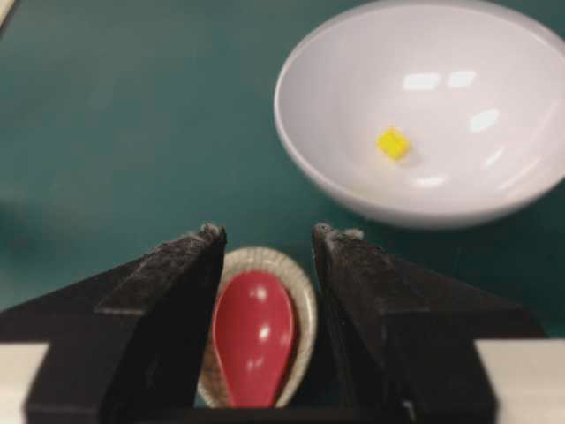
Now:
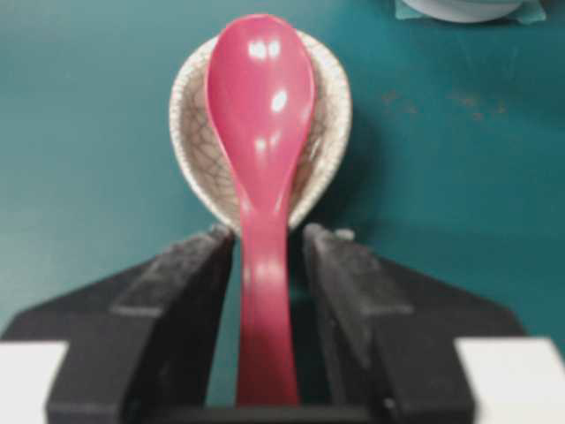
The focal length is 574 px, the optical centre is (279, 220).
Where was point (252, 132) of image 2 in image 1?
[241, 344]
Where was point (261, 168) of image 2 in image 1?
[247, 377]
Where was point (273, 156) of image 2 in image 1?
[256, 366]
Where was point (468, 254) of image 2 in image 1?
out of view
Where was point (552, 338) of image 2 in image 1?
out of view
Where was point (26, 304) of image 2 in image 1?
out of view
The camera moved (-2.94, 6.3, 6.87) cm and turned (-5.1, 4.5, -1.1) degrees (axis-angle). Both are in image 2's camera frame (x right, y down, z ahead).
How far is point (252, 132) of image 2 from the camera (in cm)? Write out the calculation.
In image 1: (241, 344)
Lens distortion: small
With the camera's turn undone = (241, 344) rotated by (5.1, -4.5, 1.1) degrees = (194, 291)
Parallax in y = 291 - 132 = 159 px
Pixels from centre = 291 - 220 = 71 px
Depth = (focal length * move down - pixels from centre * move ahead) / parallax = (574 * 6.3 - 71 * 6.87) / 159 = (3616.2 - 487.77) / 159 = 3128.43 / 159 = 19.7 cm
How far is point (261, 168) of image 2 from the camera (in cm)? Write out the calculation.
In image 1: (247, 377)
Lens distortion: small
With the camera's turn undone = (247, 377) rotated by (5.1, -4.5, 1.1) degrees = (200, 323)
Parallax in y = 323 - 168 = 155 px
Pixels from centre = 323 - 220 = 103 px
Depth = (focal length * move down - pixels from centre * move ahead) / parallax = (574 * 6.3 - 103 * 6.87) / 155 = (3616.2 - 707.61) / 155 = 2908.59 / 155 = 18.8 cm
